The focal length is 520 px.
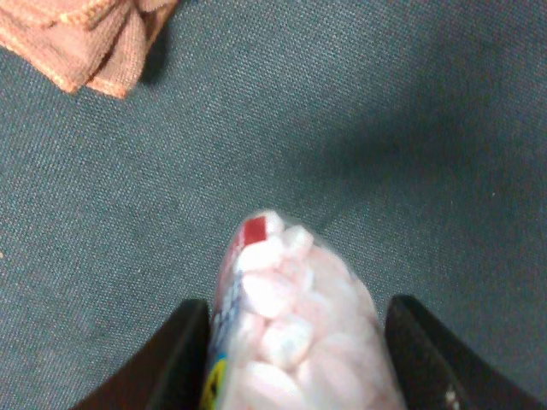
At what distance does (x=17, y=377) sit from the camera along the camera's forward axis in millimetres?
296

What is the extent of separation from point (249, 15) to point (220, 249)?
0.12m

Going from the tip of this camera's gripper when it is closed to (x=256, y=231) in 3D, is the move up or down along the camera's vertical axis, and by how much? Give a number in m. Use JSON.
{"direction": "up", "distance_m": 0.025}

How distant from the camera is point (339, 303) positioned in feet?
0.35

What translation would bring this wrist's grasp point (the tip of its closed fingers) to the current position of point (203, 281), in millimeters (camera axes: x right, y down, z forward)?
(-45, 11, 167)

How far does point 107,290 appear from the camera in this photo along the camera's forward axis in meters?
0.28

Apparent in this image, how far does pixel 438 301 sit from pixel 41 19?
259 millimetres

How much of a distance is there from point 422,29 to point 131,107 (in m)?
0.15

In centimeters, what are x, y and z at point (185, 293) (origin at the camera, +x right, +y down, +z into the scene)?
(-5.2, 4.8, 29.2)

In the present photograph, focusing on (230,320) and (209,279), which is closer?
(230,320)

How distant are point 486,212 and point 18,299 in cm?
26.4

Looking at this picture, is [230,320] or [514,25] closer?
[230,320]

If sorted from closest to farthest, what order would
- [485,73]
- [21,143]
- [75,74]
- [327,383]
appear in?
[327,383]
[75,74]
[21,143]
[485,73]

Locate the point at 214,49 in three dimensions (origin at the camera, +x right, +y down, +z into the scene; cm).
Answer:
(-3.0, -7.5, 24.5)

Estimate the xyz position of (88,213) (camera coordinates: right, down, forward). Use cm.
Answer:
(-9.7, 0.2, 26.6)

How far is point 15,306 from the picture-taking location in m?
0.28

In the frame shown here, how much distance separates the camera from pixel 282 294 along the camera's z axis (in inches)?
3.82

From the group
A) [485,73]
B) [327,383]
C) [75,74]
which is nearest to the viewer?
[327,383]

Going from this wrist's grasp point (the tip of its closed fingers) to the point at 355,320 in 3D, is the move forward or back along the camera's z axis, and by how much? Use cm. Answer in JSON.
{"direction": "back", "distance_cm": 1.9}

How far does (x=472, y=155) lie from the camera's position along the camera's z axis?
0.29 meters

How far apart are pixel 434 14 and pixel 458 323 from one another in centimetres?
18.6

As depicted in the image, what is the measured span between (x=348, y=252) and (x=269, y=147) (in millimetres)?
79

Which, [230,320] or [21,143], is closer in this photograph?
[230,320]

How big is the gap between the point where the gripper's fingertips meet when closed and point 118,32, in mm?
144

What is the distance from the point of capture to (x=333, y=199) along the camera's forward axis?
0.932 ft

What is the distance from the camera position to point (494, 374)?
8.7 centimetres

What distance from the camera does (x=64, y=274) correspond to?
0.28 meters
